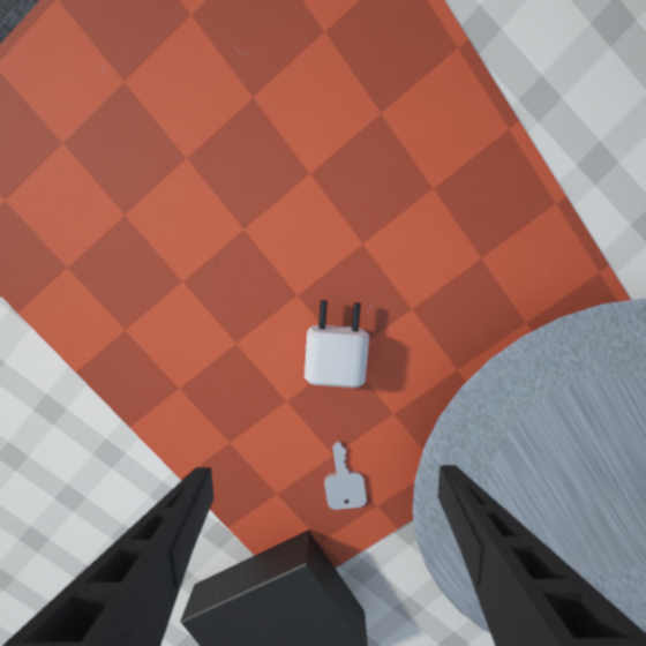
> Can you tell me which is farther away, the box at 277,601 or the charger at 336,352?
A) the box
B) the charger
A
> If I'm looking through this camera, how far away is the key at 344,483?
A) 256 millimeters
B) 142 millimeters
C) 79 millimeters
A
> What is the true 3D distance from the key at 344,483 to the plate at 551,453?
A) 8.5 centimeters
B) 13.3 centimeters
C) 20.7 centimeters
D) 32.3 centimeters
B
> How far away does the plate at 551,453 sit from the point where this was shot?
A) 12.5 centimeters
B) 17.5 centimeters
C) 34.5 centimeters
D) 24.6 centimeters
D
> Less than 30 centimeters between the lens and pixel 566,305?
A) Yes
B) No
A
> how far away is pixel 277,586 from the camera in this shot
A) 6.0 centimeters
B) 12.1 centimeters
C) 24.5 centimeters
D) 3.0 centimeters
C
